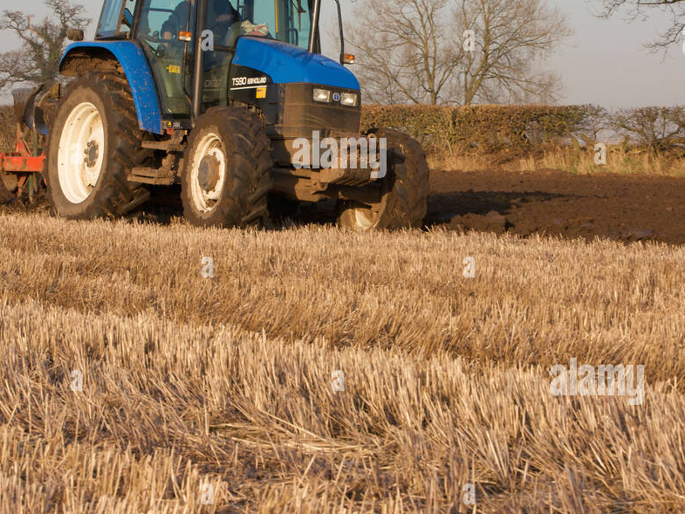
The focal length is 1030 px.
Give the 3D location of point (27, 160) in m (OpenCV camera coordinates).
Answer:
(-3.11, -0.95, 10.08)

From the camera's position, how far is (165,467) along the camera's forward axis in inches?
95.1

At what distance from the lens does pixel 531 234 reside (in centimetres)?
924

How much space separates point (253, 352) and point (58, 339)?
80cm

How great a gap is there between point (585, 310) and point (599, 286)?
830 millimetres

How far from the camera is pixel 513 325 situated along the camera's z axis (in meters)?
4.30

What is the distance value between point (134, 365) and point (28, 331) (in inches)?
29.1

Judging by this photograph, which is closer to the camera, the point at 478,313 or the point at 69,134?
the point at 478,313

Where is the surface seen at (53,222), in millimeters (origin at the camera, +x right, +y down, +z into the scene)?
(-2424, -294, 8608)

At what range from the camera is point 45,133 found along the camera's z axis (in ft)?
33.5

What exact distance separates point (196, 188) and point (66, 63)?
247cm

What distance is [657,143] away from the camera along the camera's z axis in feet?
63.0

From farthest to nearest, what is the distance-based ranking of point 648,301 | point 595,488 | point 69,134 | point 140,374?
point 69,134
point 648,301
point 140,374
point 595,488

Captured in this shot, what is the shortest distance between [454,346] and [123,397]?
1488 mm

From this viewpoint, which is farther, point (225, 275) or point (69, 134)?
point (69, 134)

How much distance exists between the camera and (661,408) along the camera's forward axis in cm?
288

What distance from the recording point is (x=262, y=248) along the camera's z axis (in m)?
6.74

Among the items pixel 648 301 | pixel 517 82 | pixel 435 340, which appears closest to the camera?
pixel 435 340

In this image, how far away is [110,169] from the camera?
8801mm

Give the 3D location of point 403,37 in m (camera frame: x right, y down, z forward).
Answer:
(2.47, -8.84, 41.05)

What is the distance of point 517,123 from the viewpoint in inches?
831

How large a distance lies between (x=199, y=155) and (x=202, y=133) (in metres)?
0.21

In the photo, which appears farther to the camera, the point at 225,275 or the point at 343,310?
the point at 225,275
